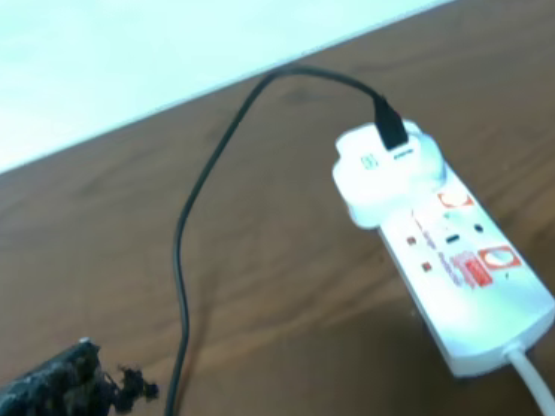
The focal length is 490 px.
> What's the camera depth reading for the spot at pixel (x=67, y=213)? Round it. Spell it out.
forty-nine centimetres
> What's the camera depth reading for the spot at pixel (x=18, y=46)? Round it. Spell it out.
fifty-two centimetres
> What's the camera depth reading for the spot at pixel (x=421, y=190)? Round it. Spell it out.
thirty centimetres
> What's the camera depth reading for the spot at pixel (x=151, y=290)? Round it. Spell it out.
thirty-eight centimetres
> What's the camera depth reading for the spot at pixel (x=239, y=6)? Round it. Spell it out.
fifty-two centimetres
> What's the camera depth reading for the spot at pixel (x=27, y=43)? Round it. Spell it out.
fifty-one centimetres
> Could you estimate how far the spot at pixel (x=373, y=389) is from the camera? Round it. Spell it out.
twenty-six centimetres
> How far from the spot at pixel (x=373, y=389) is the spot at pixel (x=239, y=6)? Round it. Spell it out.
forty-two centimetres
